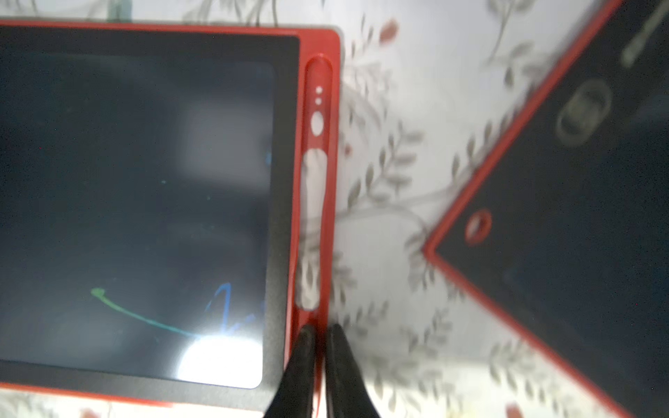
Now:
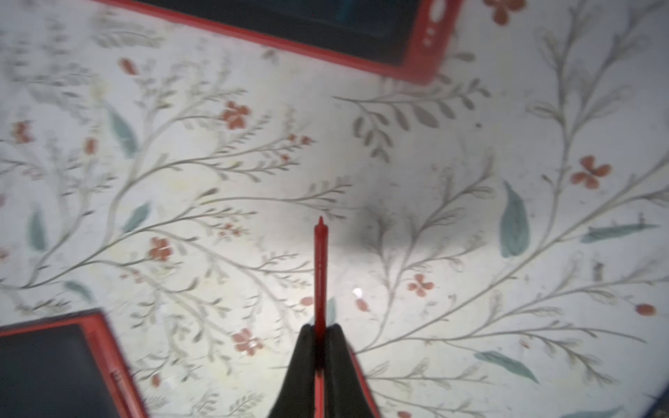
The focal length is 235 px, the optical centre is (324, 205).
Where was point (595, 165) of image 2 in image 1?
out of view
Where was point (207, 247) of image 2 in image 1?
out of view
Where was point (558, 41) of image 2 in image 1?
out of view
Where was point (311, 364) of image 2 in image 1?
on the gripper
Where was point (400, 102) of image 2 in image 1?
out of view
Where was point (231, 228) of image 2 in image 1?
out of view
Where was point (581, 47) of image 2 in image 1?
out of view
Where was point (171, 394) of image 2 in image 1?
out of view
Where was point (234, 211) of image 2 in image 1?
out of view
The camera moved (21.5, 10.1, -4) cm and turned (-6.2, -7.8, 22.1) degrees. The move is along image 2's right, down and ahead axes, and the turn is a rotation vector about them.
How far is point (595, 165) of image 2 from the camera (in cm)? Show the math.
Match in image 1: out of view, so can't triangulate
Depth by eye ≈ 10.3 cm
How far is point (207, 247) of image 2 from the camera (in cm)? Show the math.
Match in image 1: out of view, so can't triangulate
Depth by eye ≈ 13.8 cm
